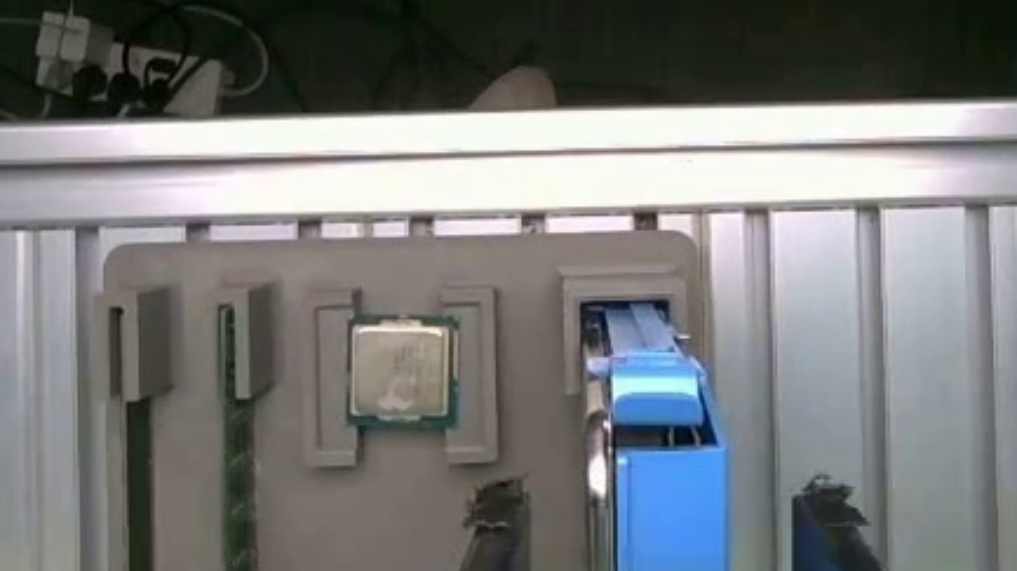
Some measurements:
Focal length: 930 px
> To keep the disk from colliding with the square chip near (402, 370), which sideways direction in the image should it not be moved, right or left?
left
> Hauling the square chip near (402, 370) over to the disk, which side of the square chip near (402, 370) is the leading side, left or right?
right
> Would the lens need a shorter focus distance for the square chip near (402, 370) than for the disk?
no
